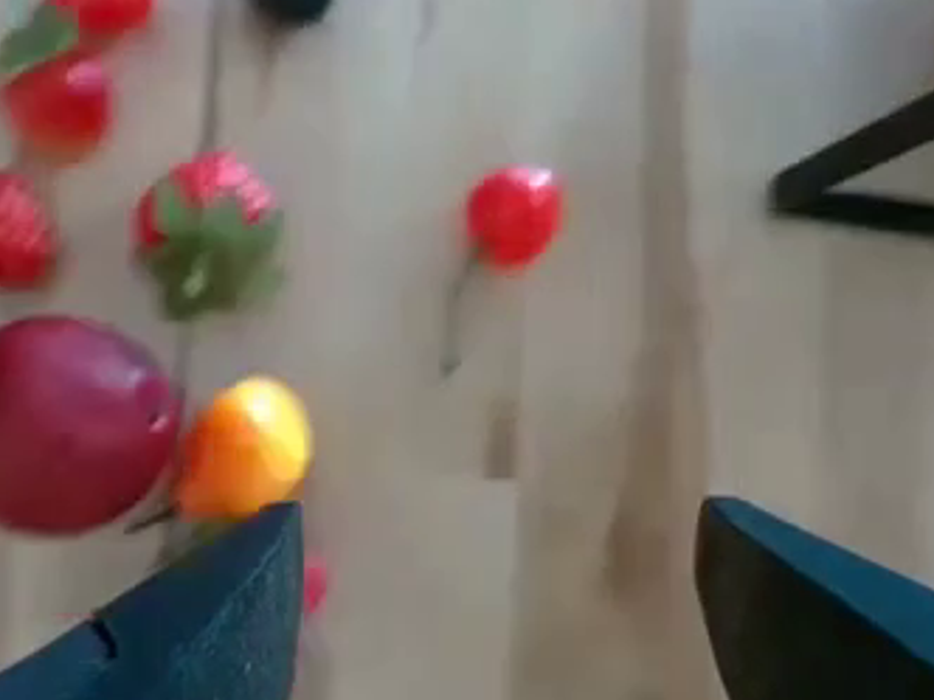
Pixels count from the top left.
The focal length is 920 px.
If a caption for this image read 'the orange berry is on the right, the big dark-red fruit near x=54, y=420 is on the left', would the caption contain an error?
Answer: no
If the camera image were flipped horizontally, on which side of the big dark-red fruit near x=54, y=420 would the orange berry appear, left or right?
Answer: left
